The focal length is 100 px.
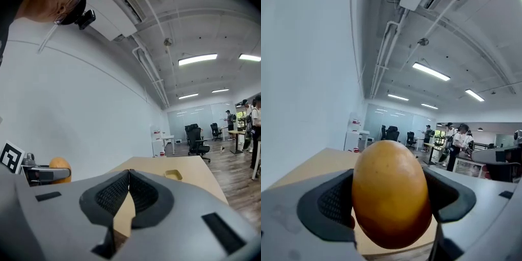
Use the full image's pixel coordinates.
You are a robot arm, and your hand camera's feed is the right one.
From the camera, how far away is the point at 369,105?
16.116 feet

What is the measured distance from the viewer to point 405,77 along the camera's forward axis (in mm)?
4047

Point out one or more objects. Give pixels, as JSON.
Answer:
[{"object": "smooth orange fruit", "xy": [390, 194]}]

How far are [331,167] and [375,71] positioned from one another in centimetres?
272.9

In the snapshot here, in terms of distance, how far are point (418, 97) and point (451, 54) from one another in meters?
3.18

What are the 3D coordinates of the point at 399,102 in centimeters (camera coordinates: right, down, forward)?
(42.5, -153.3, 509.6)

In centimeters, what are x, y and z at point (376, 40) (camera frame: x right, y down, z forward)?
(-39.0, -246.8, 200.9)

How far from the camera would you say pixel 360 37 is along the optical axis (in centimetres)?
106.5

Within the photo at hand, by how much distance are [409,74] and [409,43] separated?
5.520 feet

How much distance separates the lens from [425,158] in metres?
3.83

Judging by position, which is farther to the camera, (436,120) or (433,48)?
(436,120)

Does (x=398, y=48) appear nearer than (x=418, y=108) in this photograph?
Yes

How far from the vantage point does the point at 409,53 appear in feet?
8.01

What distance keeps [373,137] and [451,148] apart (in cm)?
379.9

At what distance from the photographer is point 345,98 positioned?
141.3cm

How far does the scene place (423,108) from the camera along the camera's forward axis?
5327mm

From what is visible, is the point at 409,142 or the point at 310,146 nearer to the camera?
the point at 310,146

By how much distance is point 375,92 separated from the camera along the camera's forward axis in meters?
4.23
